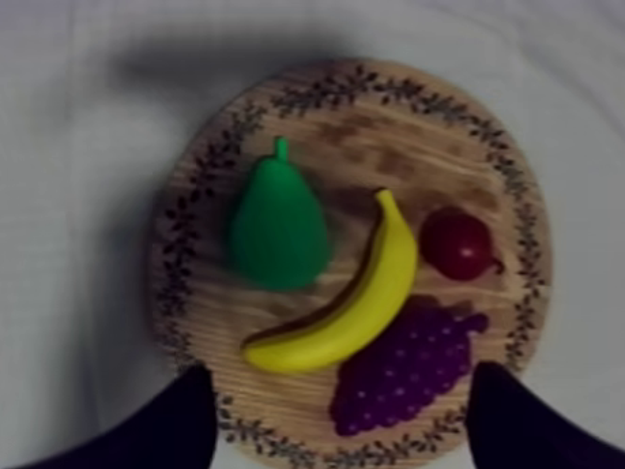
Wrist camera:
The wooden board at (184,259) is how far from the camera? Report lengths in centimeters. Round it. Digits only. 33
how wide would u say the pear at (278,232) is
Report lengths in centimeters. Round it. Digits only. 6
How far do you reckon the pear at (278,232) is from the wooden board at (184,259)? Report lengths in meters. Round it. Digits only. 0.07
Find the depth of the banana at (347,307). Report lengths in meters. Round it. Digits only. 0.34
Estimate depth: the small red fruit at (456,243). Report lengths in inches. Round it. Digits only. 14
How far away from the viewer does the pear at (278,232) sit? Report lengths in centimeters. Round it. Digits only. 31
